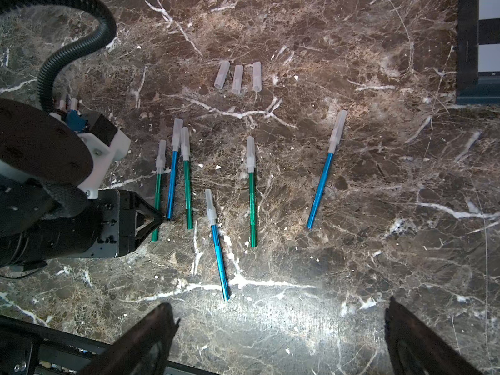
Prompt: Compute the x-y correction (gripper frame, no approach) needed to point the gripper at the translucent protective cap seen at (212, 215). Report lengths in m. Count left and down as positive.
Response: [0.091, 0.068]

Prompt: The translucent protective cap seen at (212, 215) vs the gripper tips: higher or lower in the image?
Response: higher

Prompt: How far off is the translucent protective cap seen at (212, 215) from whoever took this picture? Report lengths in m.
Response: 0.291

